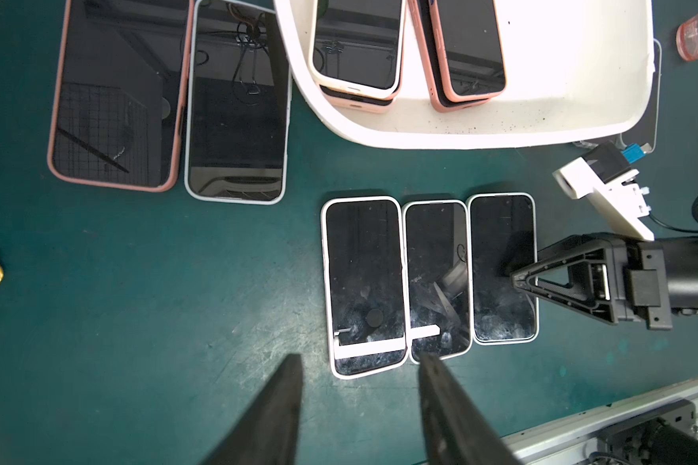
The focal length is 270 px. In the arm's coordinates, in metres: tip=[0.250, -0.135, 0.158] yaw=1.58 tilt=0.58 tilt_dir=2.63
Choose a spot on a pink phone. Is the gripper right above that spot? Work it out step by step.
Pink phone: at (124, 43)
Going straight down, the gripper lands at: (310, 284)
Gap right in the image ~ -0.135 m
Gap up in the image ~ 0.174 m
Image right, in the arm's axes = (cos(yaw), sin(yaw)) = (cos(1.58), sin(1.58)) = (-0.009, 1.000)
Image up, in the arm's axes = (-sin(yaw), cos(yaw)) = (-1.000, -0.009)
Move = gap right * image right + gap up * image up = -0.135 * (-0.009, 1.000) + 0.174 * (-1.000, -0.009) = (-0.173, -0.137) m
Target = tip + move = (0.250, -0.135) + (-0.173, -0.137) = (0.077, -0.272) m
Length of the move = sqrt((-0.173)**2 + (-0.137)**2) = 0.221 m
Lined up (within 0.02 m)? 0.221 >= 0.02, so no
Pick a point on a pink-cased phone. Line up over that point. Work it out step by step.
Pink-cased phone: at (169, 183)
Going straight down, the gripper lands at: (310, 284)
Gap right in the image ~ -0.106 m
Gap up in the image ~ 0.079 m
Image right, in the arm's axes = (cos(yaw), sin(yaw)) = (cos(1.58), sin(1.58)) = (-0.009, 1.000)
Image up, in the arm's axes = (-sin(yaw), cos(yaw)) = (-1.000, -0.009)
Move = gap right * image right + gap up * image up = -0.106 * (-0.009, 1.000) + 0.079 * (-1.000, -0.009) = (-0.078, -0.107) m
Target = tip + move = (0.250, -0.135) + (-0.078, -0.107) = (0.172, -0.242) m
Length of the move = sqrt((-0.078)**2 + (-0.107)**2) = 0.132 m
Lined up to begin with (within 0.02 m)? 0.132 >= 0.02, so no
